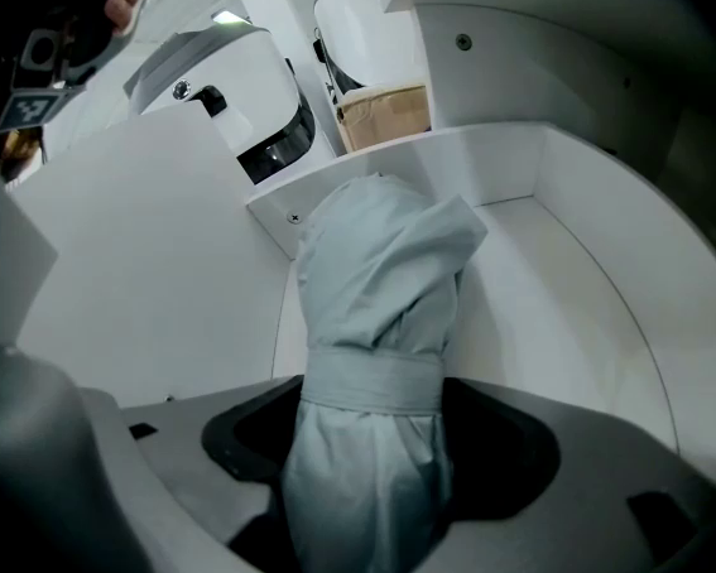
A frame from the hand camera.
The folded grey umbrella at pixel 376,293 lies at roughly 0.08 m from the camera.
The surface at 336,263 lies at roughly 0.09 m from the camera.
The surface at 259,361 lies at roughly 0.14 m from the camera.
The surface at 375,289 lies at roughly 0.08 m from the camera.
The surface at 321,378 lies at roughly 0.08 m from the camera.
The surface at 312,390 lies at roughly 0.08 m from the camera.
